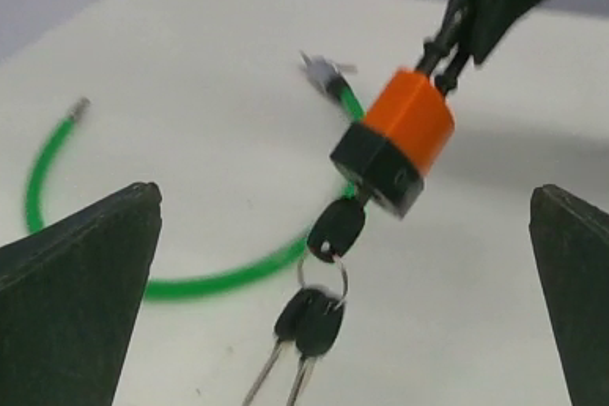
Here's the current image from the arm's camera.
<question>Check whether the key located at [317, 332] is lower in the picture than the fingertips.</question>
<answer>yes</answer>
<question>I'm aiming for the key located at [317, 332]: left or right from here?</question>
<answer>left</answer>
